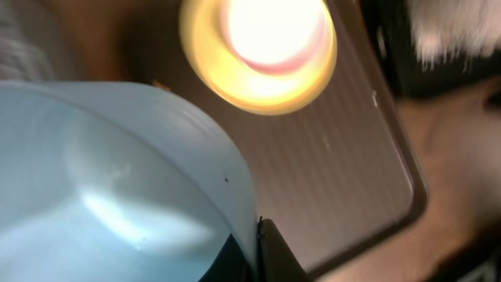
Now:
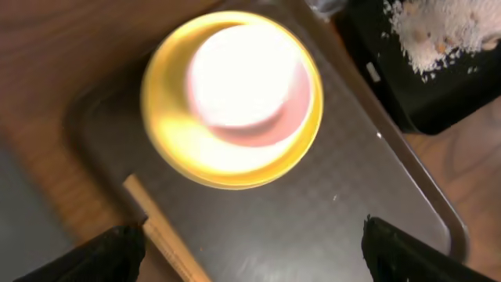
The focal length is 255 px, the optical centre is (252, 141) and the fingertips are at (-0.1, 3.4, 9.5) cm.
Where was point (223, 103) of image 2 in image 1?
[254, 39]
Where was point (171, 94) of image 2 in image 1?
[211, 26]
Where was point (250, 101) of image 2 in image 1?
[275, 42]
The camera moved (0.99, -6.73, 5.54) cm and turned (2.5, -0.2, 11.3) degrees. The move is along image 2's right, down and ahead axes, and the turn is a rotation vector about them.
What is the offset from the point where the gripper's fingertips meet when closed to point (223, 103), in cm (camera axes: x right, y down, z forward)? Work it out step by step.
In image 1: (254, 39)
Lens distortion: small
Without the rotation = (254, 39) rotated by (-2.5, 0.2, -11.3) degrees = (236, 53)
Shift in y = 53 − 103 = -50 px
Pixels from centre = 53 − 141 = -88 px
Depth = (focal length × move down − pixels from centre × move ahead) ÷ shift = (255 × (-6.73) − (-88) × 5.54) ÷ (-50) = (-1716.15 − (-487.52)) ÷ (-50) = -1228.63 ÷ (-50) = 24.6 cm
Right of the camera = (x − centre x) × depth ÷ focal length = (223 − 252) × 24.6 ÷ 255 = -2.8 cm
Down from the camera = (y − centre y) × depth ÷ focal length = (103 − 141) × 24.6 ÷ 255 = -3.7 cm
Offset = (right, down, depth) − fingertips = (-2.8, -3.7, 24.6) − (-0.1, 3.4, 9.5) = (-2.7, -7.1, 15.1) cm
Between the fingers? no
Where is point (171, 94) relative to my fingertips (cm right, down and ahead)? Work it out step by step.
In image 1: (211, 26)
Lens distortion: small
Without the rotation = (211, 26) rotated by (-2.5, 0.2, -11.3) degrees = (192, 49)
Shift in y = 49 − 94 = -45 px
Pixels from centre = 49 − 141 = -92 px
Depth = (focal length × move down − pixels from centre × move ahead) ÷ shift = (255 × (-6.73) − (-92) × 5.54) ÷ (-45) = (-1716.15 − (-509.68)) ÷ (-45) = -1206.47 ÷ (-45) = 26.8 cm
Right of the camera = (x − centre x) × depth ÷ focal length = (171 − 252) × 26.8 ÷ 255 = -8.5 cm
Down from the camera = (y − centre y) × depth ÷ focal length = (94 − 141) × 26.8 ÷ 255 = -4.9 cm
Offset = (right, down, depth) − fingertips = (-8.5, -4.9, 26.8) − (-0.1, 3.4, 9.5) = (-8.4, -8.3, 17.3) cm
Between the fingers? no
